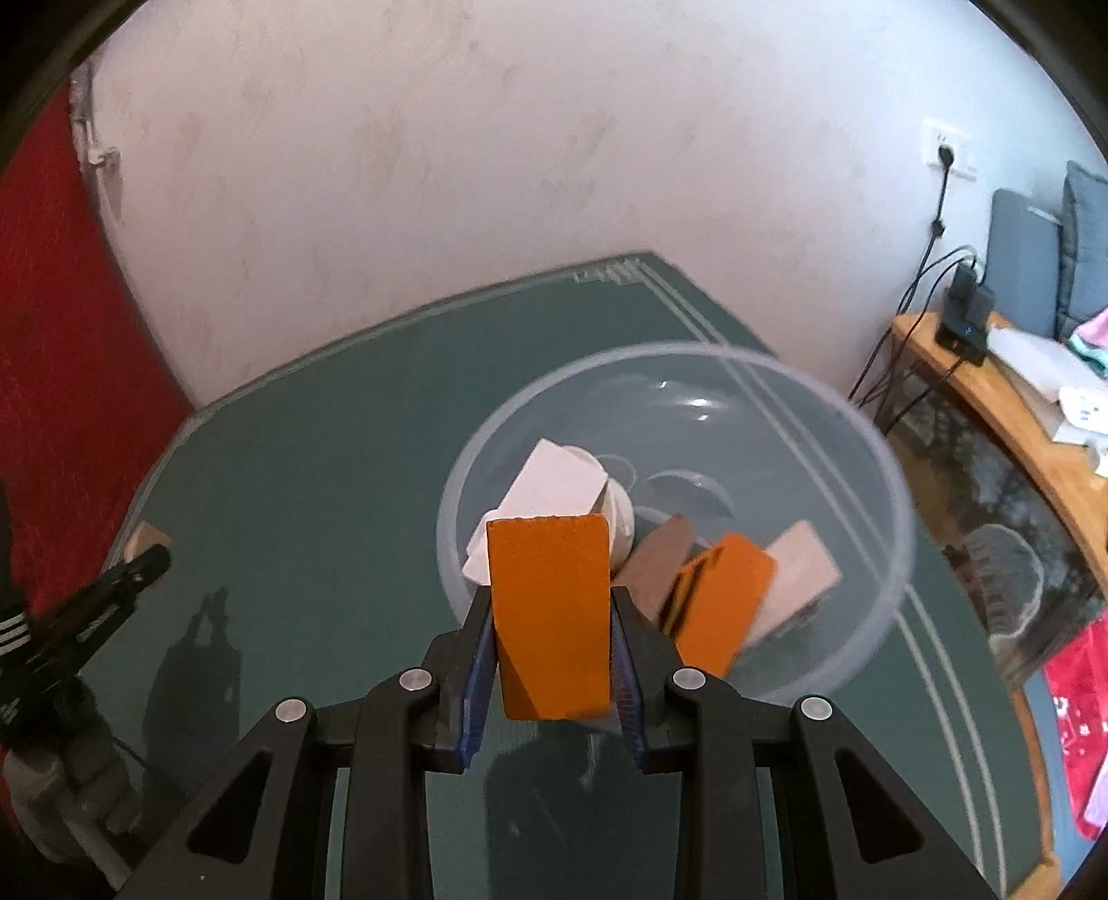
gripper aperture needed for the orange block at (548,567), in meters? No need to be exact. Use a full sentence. The real width of the orange block at (548,567) is roughly 0.03 meters.
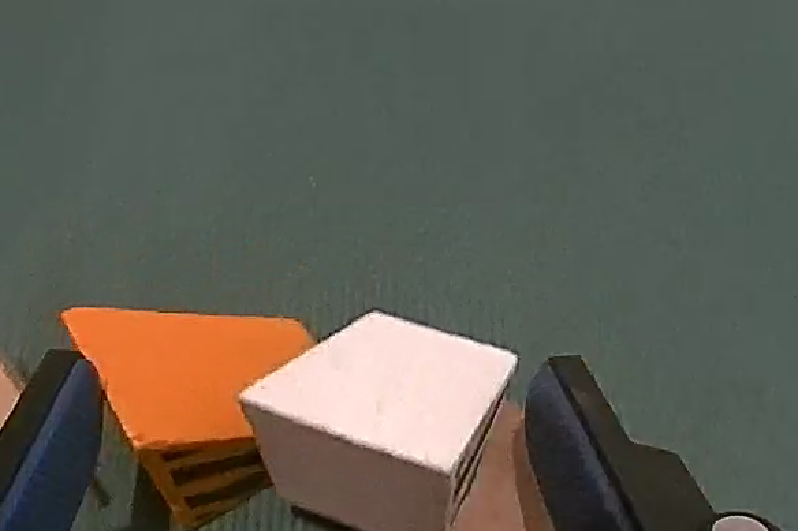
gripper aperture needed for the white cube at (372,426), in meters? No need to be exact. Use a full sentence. The real width of the white cube at (372,426) is roughly 0.03 meters.
